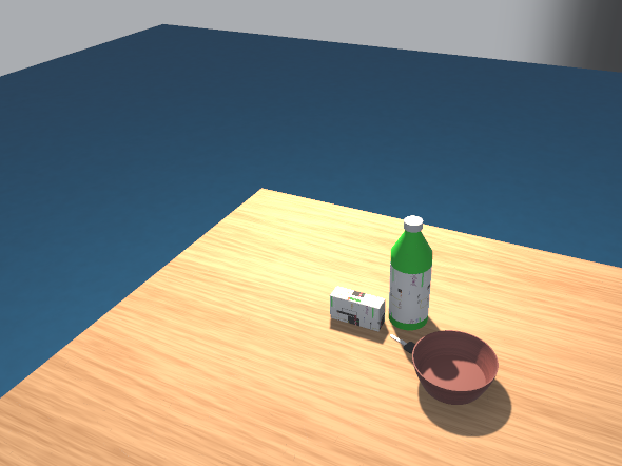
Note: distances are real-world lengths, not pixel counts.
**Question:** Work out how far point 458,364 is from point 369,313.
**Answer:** 16.5 centimeters

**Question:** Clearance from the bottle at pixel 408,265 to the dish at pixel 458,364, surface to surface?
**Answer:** 6.1 centimeters

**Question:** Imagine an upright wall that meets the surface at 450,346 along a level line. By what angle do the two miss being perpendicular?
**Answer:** 69°

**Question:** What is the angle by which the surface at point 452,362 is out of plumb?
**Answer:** 90°

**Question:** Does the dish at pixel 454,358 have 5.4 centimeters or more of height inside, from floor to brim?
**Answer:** No

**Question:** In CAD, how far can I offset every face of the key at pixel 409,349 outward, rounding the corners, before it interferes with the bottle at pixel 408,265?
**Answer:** 2.2 centimeters

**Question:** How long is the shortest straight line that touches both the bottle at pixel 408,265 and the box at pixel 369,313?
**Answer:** 0.9 centimeters

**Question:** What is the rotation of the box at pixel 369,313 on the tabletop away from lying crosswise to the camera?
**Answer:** 27°

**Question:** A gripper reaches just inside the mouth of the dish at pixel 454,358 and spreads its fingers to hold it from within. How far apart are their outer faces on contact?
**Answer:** 12.3 centimeters

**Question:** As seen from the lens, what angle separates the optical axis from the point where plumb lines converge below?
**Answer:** 58°

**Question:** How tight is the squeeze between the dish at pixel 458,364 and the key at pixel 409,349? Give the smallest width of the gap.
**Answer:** 2.9 centimeters

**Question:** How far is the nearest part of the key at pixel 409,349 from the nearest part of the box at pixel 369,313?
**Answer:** 2.1 centimeters

